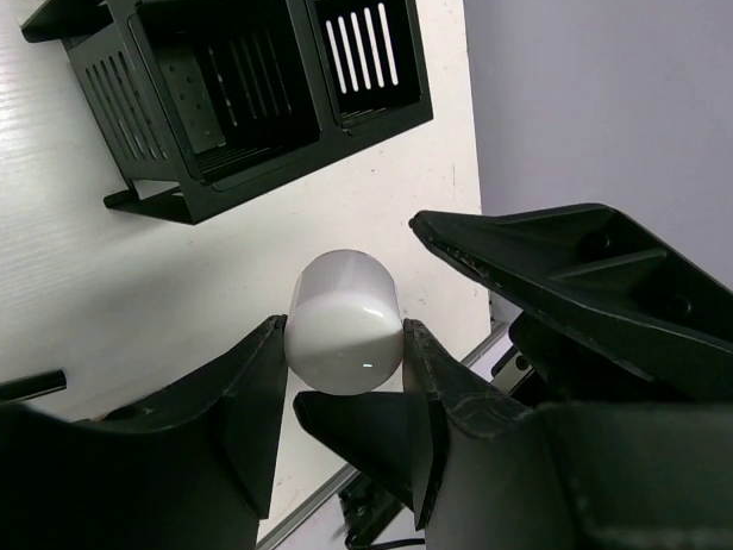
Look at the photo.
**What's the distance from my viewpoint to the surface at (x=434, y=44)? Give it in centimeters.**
I'd say 50.6 centimeters.

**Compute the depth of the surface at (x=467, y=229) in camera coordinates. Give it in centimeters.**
The surface at (x=467, y=229) sits about 12.2 centimeters away.

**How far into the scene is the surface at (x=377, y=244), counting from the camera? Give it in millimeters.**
It's 494 millimeters away.

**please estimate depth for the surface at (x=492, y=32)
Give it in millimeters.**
Around 573 millimeters.

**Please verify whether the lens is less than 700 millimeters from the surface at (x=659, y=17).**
Yes.

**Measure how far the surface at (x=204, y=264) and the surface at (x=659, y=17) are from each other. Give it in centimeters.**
roughly 49.6 centimeters

